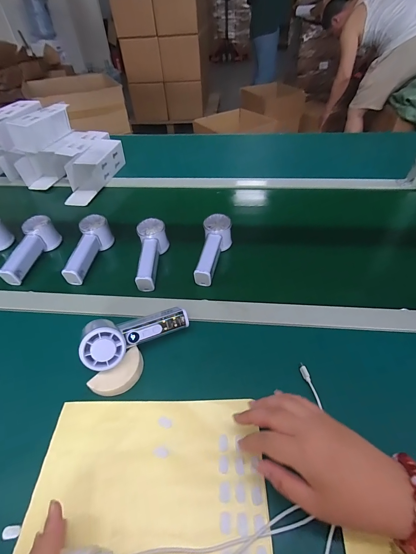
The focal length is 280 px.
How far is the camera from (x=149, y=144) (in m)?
0.897

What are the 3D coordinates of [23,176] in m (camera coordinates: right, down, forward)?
(-0.524, -0.286, 0.795)

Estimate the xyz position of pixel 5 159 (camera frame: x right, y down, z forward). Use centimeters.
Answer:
(-57.6, -33.3, 79.8)

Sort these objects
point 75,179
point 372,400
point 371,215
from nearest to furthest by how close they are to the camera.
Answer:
point 372,400, point 75,179, point 371,215

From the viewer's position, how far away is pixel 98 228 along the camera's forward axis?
1.889 ft

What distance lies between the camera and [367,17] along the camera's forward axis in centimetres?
169.5

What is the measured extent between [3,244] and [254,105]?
2051 mm

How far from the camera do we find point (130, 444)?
0.332 metres

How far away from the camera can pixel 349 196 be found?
0.861m

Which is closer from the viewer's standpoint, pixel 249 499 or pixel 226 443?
pixel 249 499

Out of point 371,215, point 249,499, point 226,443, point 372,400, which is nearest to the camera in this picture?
point 249,499

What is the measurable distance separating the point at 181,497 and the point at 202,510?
26 millimetres

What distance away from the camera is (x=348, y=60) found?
1.864 m

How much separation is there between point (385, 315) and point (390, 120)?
1.887 m

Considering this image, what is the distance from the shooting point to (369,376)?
450mm

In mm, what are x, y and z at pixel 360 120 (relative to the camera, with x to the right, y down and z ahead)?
(1067, -1097, 1962)

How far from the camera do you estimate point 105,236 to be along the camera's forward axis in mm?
592

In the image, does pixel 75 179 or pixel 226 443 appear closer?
pixel 226 443

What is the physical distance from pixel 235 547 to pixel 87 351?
264 mm

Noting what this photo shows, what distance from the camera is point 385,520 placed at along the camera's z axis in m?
0.215

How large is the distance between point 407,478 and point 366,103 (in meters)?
2.322

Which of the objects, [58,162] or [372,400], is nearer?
[372,400]

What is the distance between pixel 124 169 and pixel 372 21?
1.907 meters
